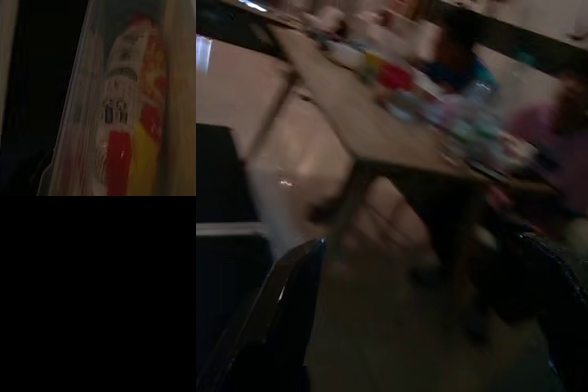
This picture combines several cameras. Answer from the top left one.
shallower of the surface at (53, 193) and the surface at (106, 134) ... the surface at (53, 193)
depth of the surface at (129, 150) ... 0.10m
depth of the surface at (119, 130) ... 0.11m
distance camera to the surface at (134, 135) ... 0.11m
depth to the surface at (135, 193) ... 0.10m
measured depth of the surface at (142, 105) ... 0.12m
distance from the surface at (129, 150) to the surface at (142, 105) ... 0.02m
